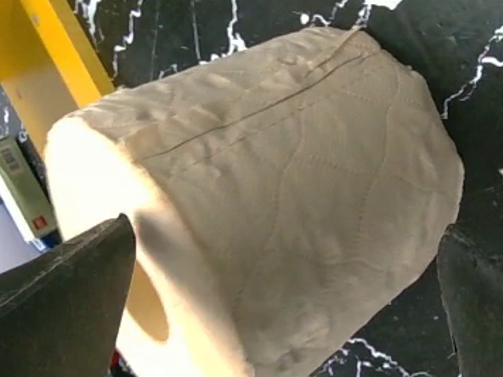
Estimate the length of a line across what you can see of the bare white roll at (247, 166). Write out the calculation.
True size: about 9.5 cm
Opposite edges: (199, 67), (336, 348)
Apparent size = sqrt((336 - 199)^2 + (348 - 67)^2) = 313 px
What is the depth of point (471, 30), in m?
0.172
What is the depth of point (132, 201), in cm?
14.3
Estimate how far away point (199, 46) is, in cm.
28.4
